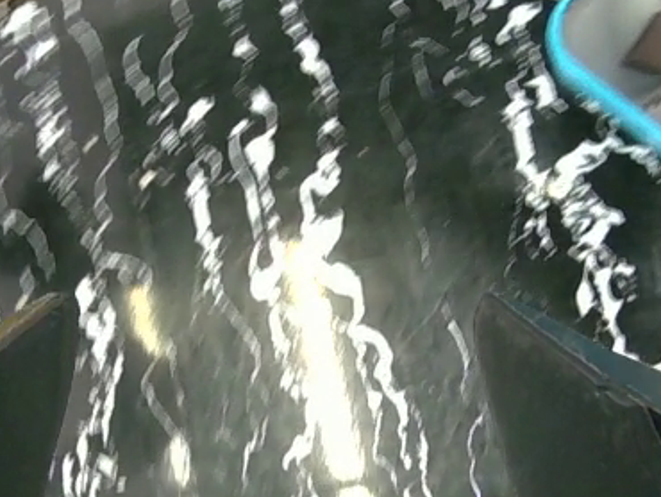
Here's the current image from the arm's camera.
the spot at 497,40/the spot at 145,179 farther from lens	spot at 145,179
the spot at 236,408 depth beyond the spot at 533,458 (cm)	31.0
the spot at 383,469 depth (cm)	40.3
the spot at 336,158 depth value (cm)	39.3
